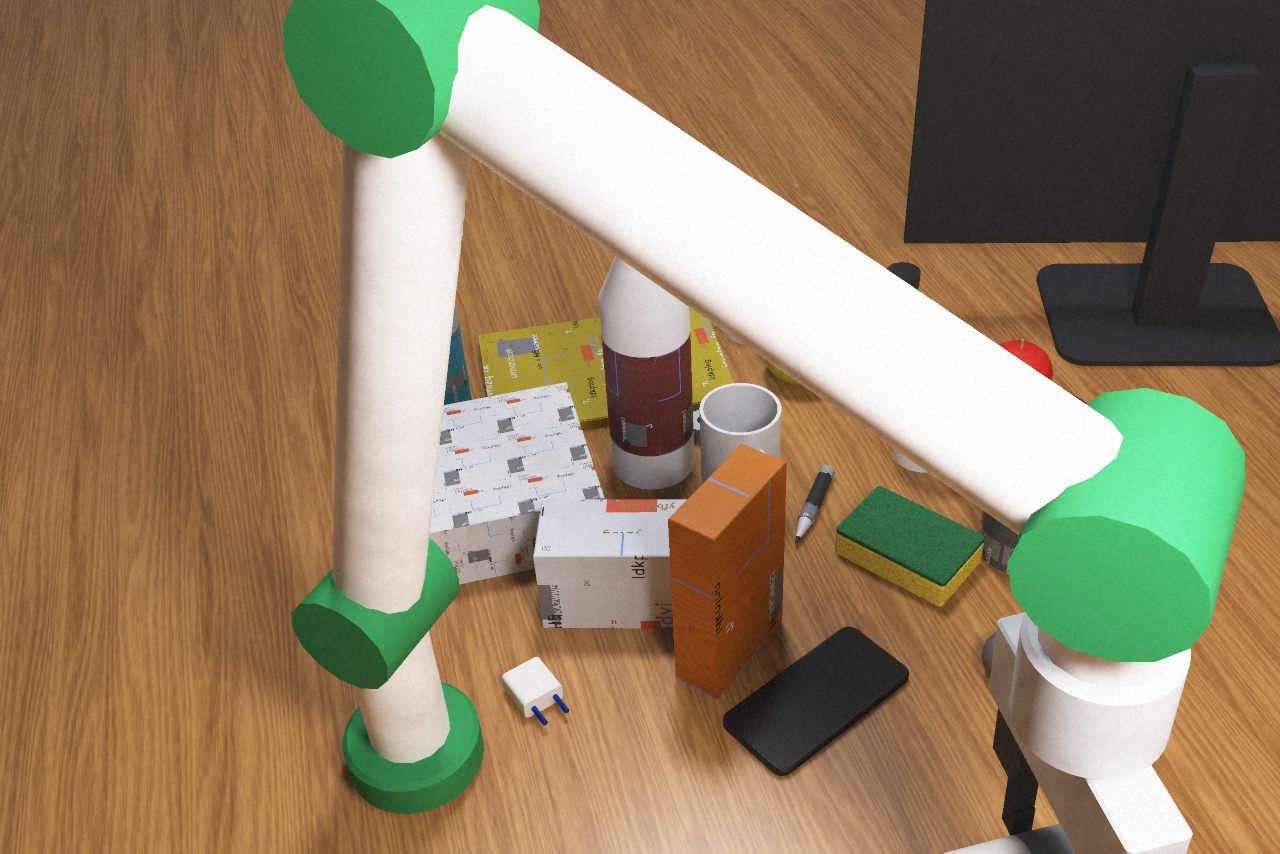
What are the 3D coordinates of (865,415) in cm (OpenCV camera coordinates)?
(9.1, -0.5, 53.7)

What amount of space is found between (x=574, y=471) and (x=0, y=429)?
23.92 inches

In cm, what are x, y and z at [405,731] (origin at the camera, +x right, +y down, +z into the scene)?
(-16.3, 21.1, 92.4)

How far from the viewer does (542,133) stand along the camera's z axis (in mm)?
537

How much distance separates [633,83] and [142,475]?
2.947 ft

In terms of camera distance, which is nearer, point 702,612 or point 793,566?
point 702,612

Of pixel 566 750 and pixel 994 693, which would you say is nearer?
pixel 994 693

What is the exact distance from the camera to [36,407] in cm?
134.0

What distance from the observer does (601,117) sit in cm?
53.7

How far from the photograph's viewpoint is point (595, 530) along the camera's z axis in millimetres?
1047

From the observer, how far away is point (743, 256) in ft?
1.731

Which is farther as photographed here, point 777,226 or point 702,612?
point 702,612

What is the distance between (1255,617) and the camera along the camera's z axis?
1.055 meters

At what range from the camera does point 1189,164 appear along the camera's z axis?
47.92 inches

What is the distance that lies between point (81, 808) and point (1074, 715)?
2.407 feet

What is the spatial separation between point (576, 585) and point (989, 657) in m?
0.320

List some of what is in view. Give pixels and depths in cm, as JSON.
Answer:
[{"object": "marker", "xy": [814, 500], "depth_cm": 116.2}, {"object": "box", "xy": [727, 568], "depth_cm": 94.4}]

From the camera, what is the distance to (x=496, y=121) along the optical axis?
1.777 ft
